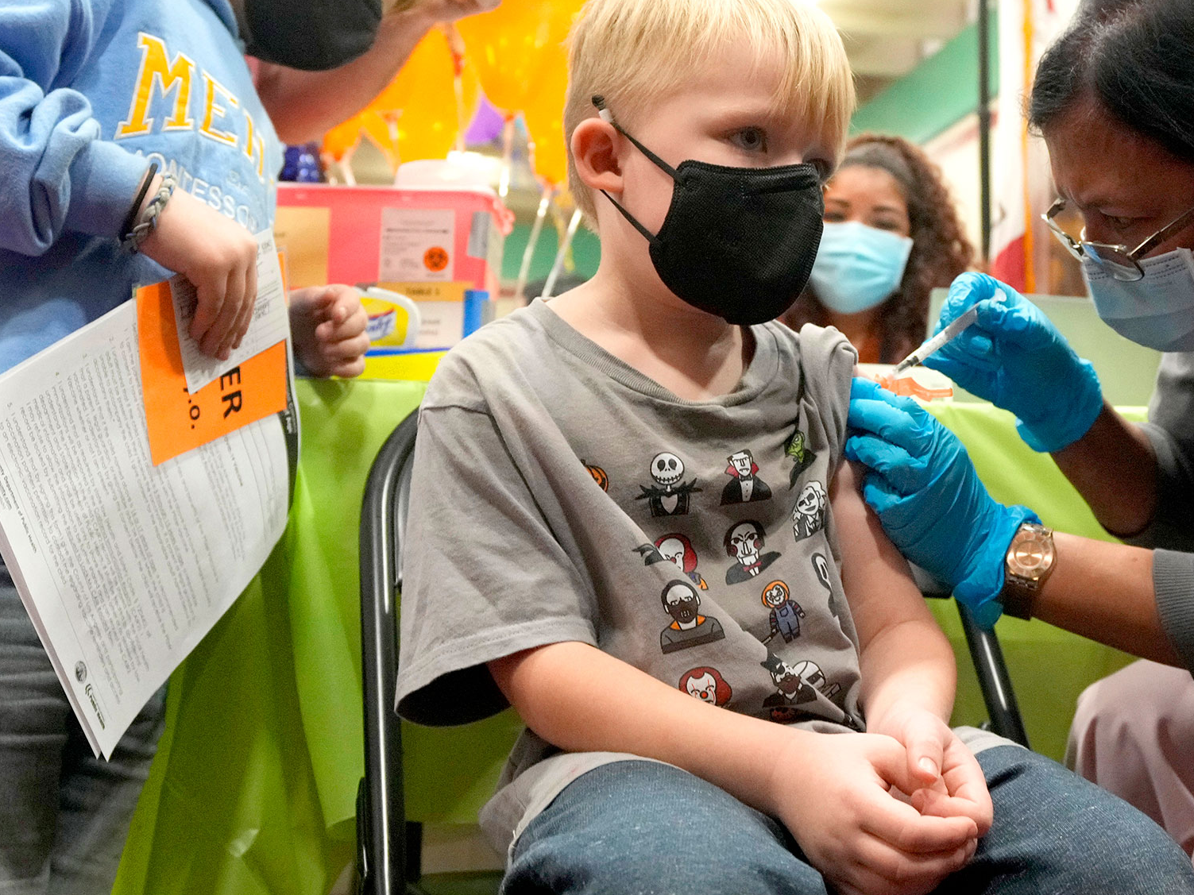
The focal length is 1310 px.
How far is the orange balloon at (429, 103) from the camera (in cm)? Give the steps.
Edge pixels: (433, 27), (440, 159)
Real size ≈ 31.4 cm
Size in the image = √((440 - 433)² + (159 - 27)²) = 132 px
Distance = focal length · real size / size in the image = 1310 · 31.4 / 132 = 311.6 cm
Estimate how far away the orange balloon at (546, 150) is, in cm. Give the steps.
Edge pixels: (542, 106), (554, 186)
Real size ≈ 17.8 cm
Size in the image = √((554 - 542)² + (186 - 106)²) = 81 px
Distance = focal length · real size / size in the image = 1310 · 17.8 / 81 = 287.9 cm
